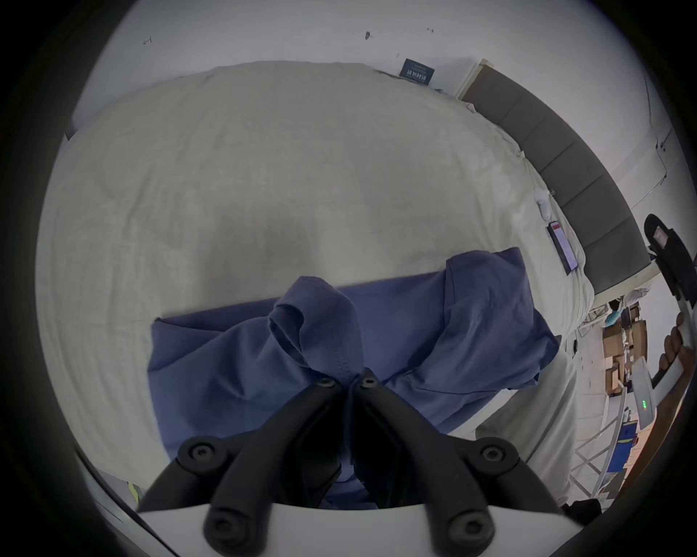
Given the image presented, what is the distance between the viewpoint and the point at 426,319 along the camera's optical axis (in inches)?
7.38

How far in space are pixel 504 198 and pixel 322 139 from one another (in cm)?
38.8

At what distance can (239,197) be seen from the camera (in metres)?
0.18

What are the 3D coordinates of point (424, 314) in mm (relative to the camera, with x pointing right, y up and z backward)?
(73, -34, -189)

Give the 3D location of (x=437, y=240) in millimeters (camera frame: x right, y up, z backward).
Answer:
(108, 47, -235)

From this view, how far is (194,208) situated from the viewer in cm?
16.5

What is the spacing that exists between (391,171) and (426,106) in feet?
1.45

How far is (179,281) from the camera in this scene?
0.464 ft

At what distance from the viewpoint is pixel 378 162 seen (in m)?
0.26

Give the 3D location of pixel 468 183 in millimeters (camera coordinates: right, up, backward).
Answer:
(221, 178, -312)

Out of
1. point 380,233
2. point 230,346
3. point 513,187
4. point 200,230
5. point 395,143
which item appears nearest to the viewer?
point 230,346

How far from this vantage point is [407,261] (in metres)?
0.21

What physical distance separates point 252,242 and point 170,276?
8.7cm

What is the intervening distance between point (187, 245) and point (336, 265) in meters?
0.14

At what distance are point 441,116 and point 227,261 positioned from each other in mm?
653

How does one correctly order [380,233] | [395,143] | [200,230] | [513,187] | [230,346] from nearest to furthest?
[230,346]
[200,230]
[380,233]
[395,143]
[513,187]

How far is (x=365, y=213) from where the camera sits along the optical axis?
21.7cm

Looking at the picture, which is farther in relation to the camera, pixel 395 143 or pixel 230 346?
pixel 395 143

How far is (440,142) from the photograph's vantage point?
1.133ft

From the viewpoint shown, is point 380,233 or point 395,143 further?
point 395,143

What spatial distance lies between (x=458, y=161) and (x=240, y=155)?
38.7cm

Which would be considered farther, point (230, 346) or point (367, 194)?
point (367, 194)

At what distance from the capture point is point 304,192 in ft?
0.68
